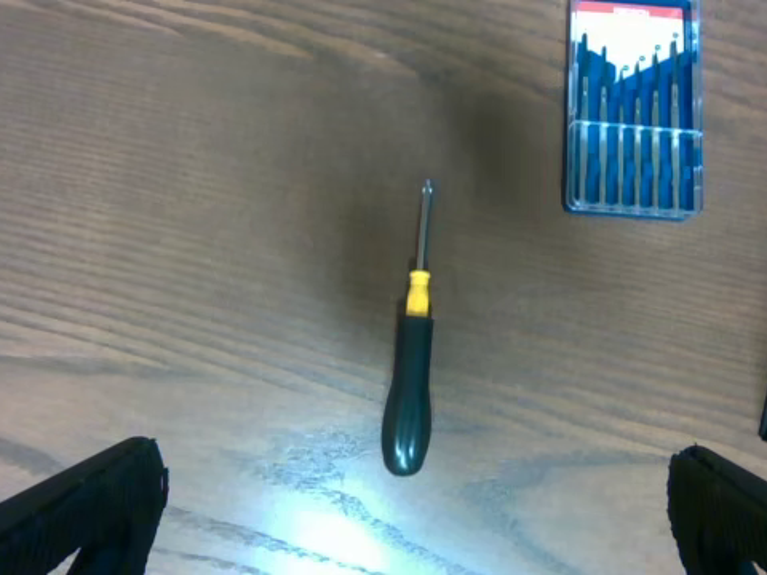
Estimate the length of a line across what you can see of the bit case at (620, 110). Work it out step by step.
Physical size ≈ 7.4 cm
Edge pixels: (566, 110), (700, 110)
Apparent size = 700 - 566 = 134 px
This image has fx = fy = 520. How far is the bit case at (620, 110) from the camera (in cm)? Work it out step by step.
Distance from the camera = focal length · physical size / apparent size = 520 · 7.4 / 134 = 28.7 cm
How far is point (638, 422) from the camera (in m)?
0.27
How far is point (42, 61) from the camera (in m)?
0.29
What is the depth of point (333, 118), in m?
0.29
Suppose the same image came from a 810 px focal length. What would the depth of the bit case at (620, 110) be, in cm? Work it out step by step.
Distance from the camera = focal length · physical size / apparent size = 810 · 7.4 / 134 = 44.7 cm
